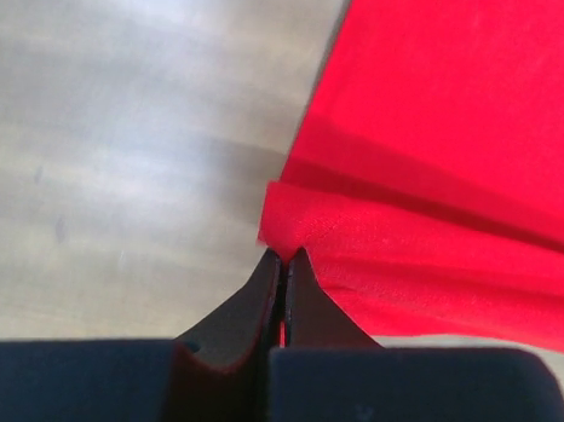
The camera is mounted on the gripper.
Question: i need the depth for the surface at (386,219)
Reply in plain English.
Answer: Somewhere near 18.8 centimeters.

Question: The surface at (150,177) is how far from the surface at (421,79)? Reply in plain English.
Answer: Looks like 11.2 centimeters.

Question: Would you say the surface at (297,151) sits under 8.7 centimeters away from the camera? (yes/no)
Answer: No.

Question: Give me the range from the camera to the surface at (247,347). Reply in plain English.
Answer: That's 7.4 centimeters.

